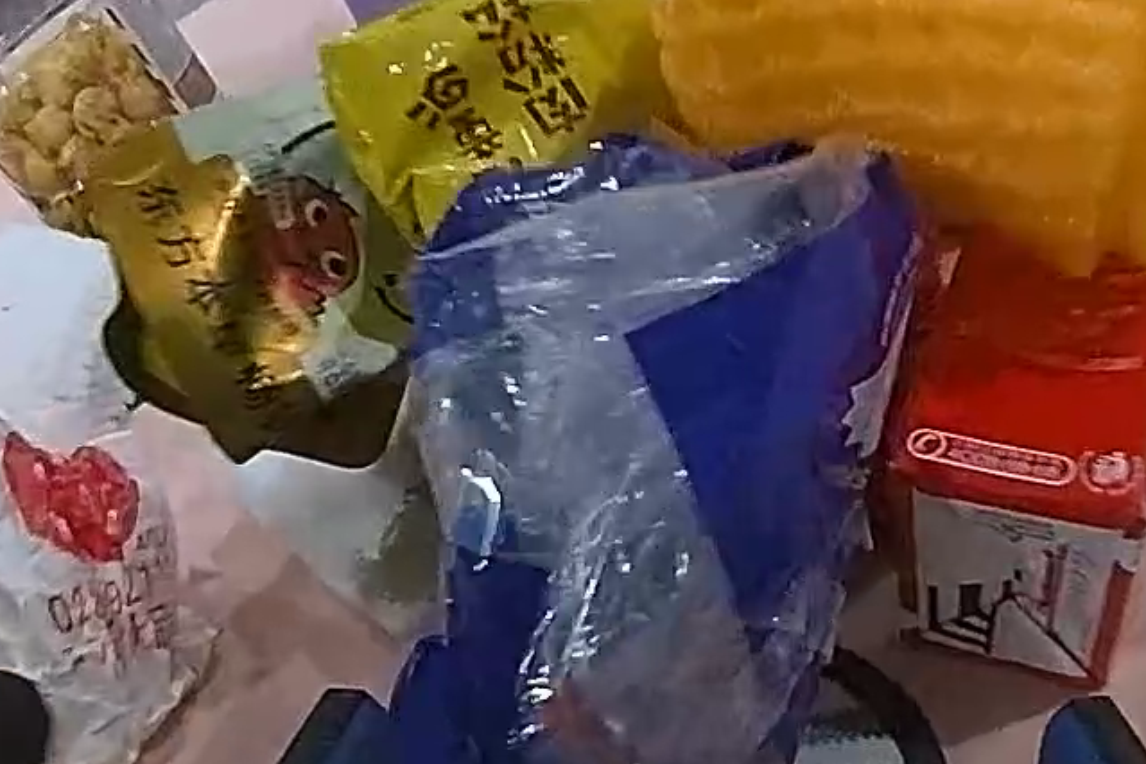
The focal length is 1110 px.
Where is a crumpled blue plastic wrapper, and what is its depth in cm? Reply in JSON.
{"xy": [653, 515], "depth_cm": 11.0}
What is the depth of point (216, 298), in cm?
14.9
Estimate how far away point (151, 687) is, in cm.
20.1
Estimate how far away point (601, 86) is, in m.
0.153
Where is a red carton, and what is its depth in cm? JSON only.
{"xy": [1030, 497], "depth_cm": 12.4}
